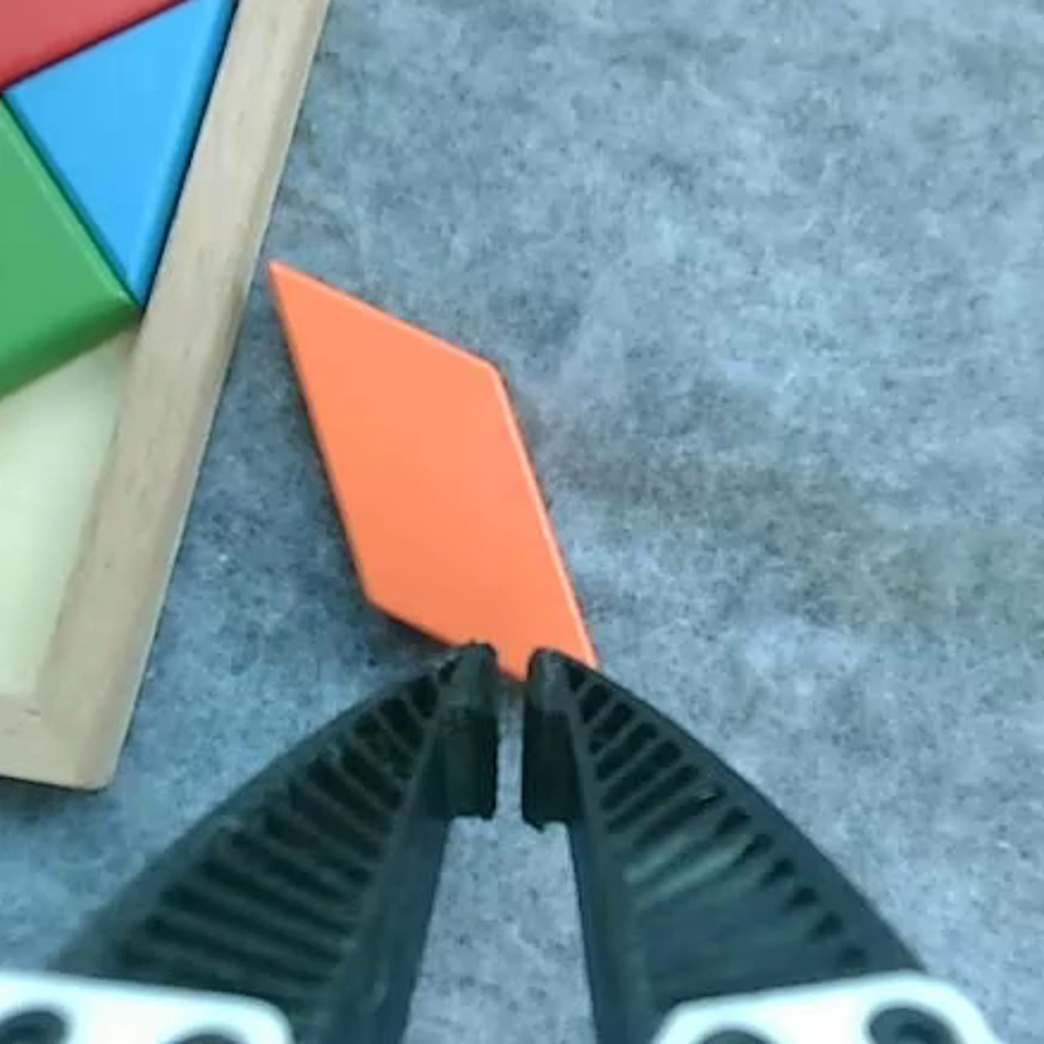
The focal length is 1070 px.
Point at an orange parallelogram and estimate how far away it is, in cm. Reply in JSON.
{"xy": [437, 496], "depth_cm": 13.8}
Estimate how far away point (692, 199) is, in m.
0.162
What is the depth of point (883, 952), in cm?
8.1
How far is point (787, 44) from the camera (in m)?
0.170
